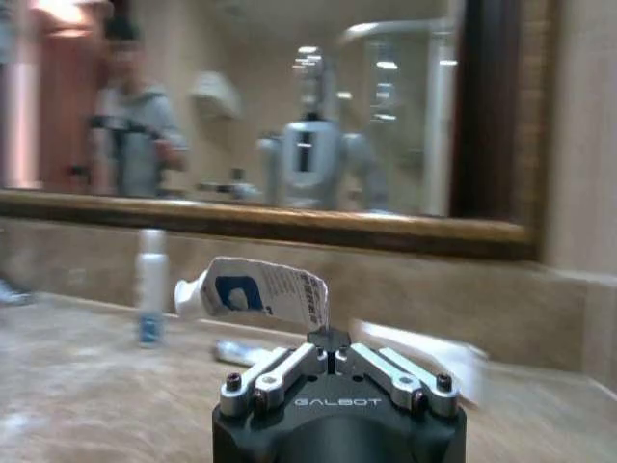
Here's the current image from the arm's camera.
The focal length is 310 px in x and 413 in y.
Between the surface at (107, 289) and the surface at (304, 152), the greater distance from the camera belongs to the surface at (304, 152).
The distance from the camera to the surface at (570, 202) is 50.9 cm.
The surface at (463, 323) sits 53.1 cm from the camera.
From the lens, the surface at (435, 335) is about 54.0 cm away.
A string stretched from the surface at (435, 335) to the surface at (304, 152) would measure 97.7 cm.
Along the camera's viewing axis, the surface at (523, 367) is 51.5 cm out.
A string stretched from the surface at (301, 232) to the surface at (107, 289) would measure 44.6 cm.
